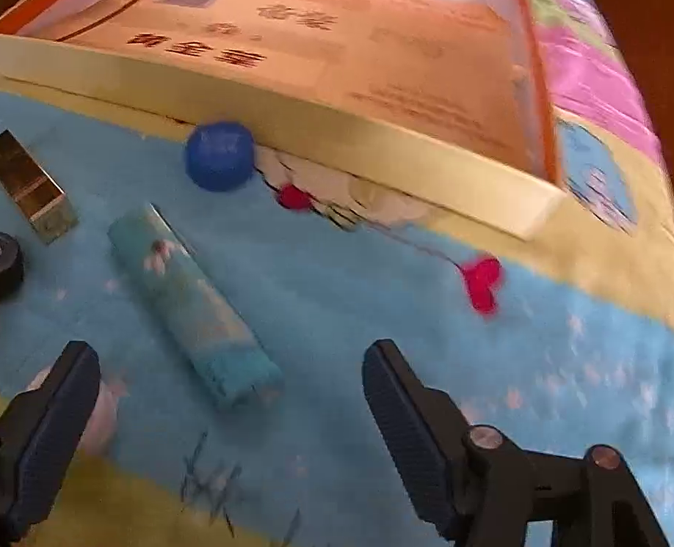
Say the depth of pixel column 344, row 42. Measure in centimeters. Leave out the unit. 23
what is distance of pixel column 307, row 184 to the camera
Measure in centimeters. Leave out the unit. 18
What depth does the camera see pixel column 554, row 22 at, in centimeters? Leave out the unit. 31
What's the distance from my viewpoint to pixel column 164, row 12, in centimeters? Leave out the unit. 23
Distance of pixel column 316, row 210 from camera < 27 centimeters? yes
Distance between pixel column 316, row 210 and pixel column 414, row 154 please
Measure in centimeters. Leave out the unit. 5
